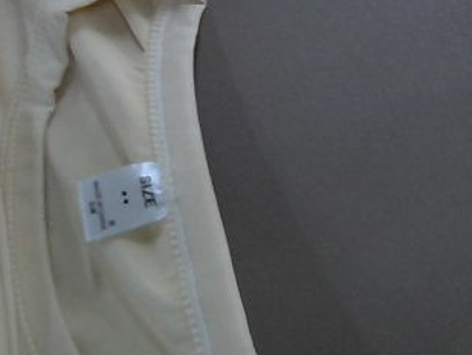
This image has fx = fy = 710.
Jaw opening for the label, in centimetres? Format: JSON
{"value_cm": 2.9}
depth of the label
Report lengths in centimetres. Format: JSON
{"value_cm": 22.6}
